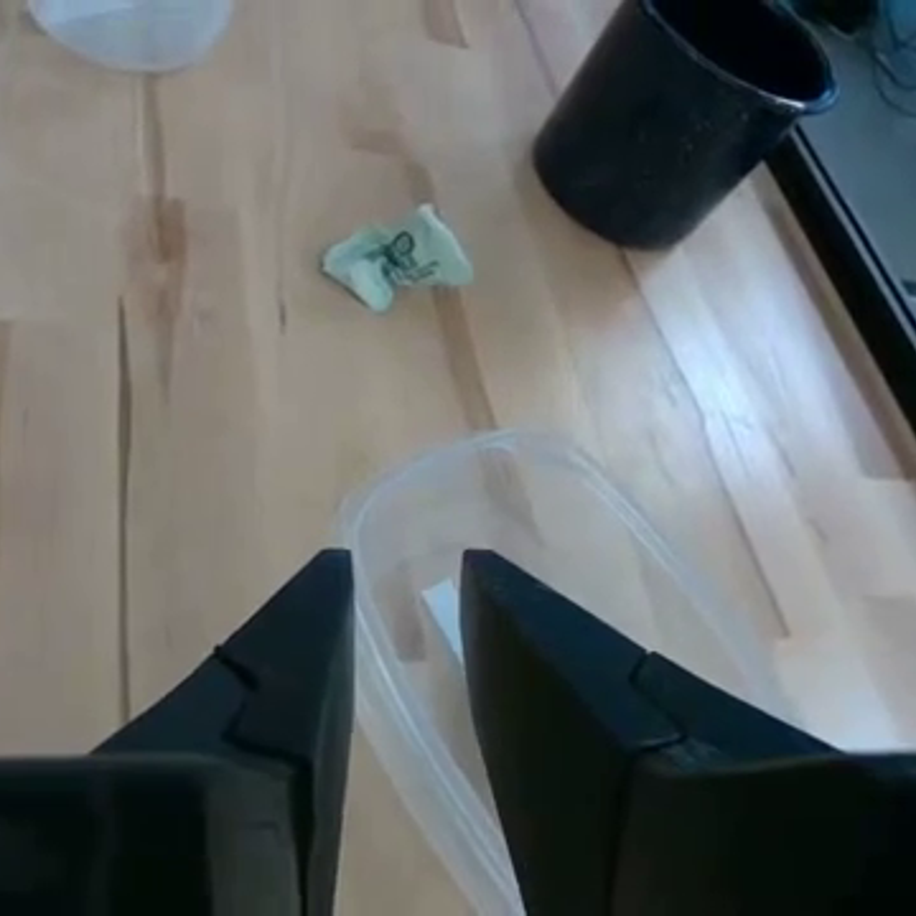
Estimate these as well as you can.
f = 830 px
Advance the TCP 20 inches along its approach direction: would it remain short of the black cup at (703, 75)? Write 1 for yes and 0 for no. 0
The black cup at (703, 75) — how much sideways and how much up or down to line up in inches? Aiming the tool tip at the black cup at (703, 75) without moving forward requires 4.9 inches to the right and 3.2 inches up.
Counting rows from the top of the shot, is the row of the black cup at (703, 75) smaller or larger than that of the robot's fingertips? The row number is smaller for the black cup at (703, 75).
